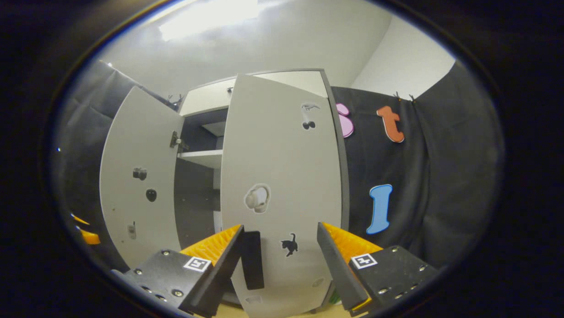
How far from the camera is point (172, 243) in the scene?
285 mm

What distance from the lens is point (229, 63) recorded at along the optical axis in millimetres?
1275

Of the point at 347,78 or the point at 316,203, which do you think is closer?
the point at 316,203

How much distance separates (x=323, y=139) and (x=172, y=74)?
2074mm

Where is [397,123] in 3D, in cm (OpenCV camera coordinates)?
(73.3, -26.5, 69.5)

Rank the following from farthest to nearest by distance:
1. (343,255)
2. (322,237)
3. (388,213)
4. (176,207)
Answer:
(388,213)
(176,207)
(322,237)
(343,255)

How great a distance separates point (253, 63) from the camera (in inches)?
52.24

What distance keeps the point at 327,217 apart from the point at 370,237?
59.7 centimetres

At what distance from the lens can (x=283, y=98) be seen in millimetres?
300

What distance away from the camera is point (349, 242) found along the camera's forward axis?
0.10 metres

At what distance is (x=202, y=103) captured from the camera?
408 millimetres

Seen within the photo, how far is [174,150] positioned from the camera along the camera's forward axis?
0.37 metres

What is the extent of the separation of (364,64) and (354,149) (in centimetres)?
164.9

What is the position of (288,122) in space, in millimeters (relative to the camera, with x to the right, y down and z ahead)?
(13, -85, 291)

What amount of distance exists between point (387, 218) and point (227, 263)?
0.86 metres

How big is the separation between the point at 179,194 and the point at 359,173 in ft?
2.58

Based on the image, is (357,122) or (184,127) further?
(357,122)

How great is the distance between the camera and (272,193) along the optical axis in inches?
9.70

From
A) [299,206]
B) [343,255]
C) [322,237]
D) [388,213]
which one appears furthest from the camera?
[388,213]

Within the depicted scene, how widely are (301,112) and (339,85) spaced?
212.7cm

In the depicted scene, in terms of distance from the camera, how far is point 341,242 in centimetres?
10.1

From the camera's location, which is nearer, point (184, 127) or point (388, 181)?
point (184, 127)

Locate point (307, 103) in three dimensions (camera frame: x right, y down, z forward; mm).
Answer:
(63, -155, 331)
